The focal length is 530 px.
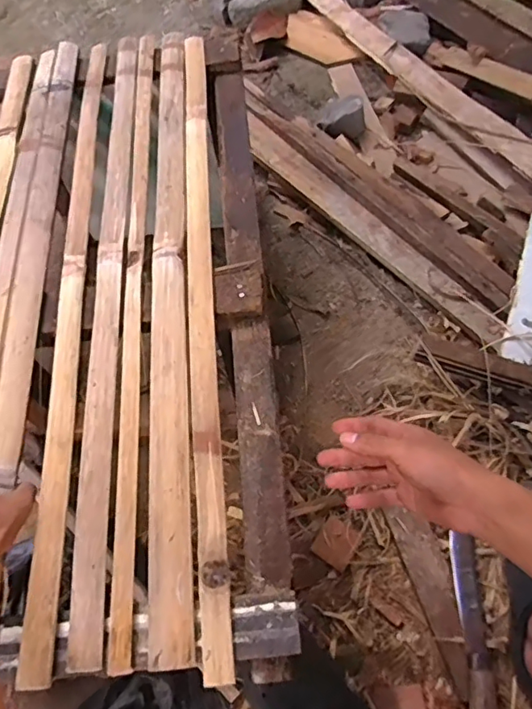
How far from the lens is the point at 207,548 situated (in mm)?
479

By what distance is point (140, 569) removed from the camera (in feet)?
1.556

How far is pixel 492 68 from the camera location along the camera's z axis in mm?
1077

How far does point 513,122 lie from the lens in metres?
1.044

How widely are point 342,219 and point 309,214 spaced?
81 mm

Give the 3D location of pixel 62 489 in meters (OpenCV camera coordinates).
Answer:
(-0.195, 0.129, 0.508)

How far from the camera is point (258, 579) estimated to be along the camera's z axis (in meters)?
0.489

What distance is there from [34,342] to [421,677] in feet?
2.249

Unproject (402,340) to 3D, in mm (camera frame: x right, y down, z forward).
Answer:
(247, -26, 961)

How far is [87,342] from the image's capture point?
0.582 m

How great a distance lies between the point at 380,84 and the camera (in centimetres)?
122.5

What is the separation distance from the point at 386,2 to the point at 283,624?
1.427 meters

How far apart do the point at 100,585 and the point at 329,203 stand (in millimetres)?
811

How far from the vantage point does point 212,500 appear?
496 millimetres

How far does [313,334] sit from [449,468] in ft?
1.880

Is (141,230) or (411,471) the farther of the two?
(141,230)

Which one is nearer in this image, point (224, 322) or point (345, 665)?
point (224, 322)

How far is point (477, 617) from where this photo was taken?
74.1 cm

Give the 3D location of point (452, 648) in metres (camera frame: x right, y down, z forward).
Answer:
(0.258, 0.407, 0.733)

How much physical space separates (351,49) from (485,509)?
3.850 feet

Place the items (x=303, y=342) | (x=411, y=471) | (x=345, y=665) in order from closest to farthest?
(x=411, y=471), (x=345, y=665), (x=303, y=342)

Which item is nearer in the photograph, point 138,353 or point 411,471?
point 411,471

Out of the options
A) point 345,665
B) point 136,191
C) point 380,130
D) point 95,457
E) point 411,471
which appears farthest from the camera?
point 380,130
